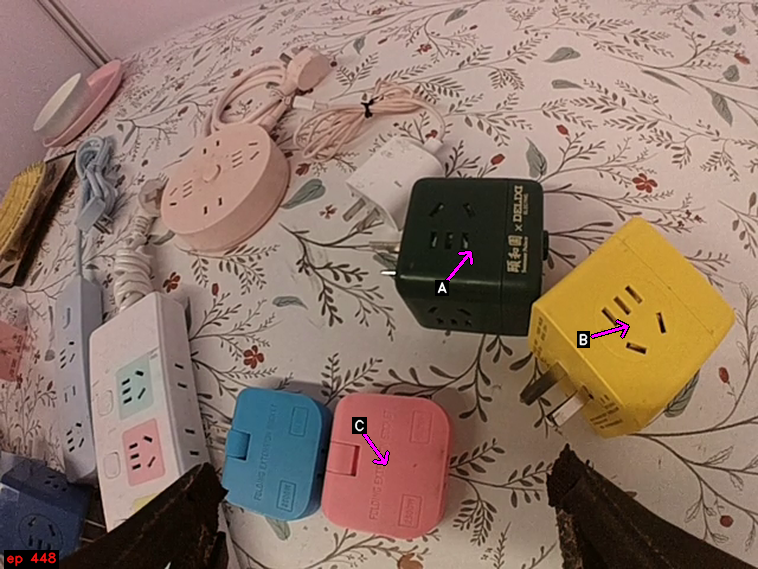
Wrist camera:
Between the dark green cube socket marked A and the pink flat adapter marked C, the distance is 9.7 centimetres.
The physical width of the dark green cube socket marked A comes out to 5.7 centimetres.
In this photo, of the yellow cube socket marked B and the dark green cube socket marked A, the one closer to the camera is the yellow cube socket.
